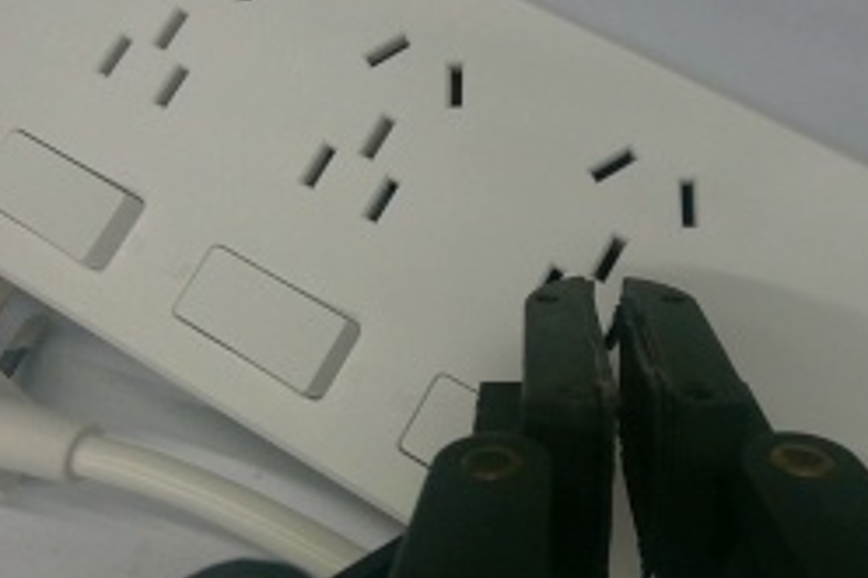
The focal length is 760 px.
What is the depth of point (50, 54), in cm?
13.4
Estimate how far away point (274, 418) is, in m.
0.12
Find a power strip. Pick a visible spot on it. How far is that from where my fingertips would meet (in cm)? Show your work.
Where the fingertips would meet: pixel (597, 355), depth ≈ 11.2 cm
Power strip: pixel (274, 145), depth ≈ 12.7 cm
Ahead = object depth - fingertip depth = 12.7 - 11.2 = 1.5 cm
Right of the fingertips ≈ -5.3 cm
Down from the fingertips ≈ -3.4 cm
Straight-line distance = √(ahead² + right² + down²) = √(1.5² + (-5.3)² + (-3.4)²) = 6.5 cm
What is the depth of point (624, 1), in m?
0.15
